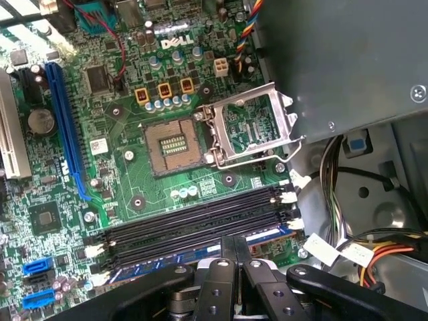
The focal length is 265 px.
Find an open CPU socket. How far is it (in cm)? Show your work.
Pixel: (170, 143)
Endpoints: (166, 122), (179, 171)
Size in pixels = √((179 - 166)² + (171 - 122)²) = 51 px
Physical size ≈ 4.1 cm
Depth = focal length · physical size / size in pixels = 265 · 4.1 / 51 = 21.3 cm
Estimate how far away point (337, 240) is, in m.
0.21
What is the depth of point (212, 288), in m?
0.09
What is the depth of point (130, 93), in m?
0.21
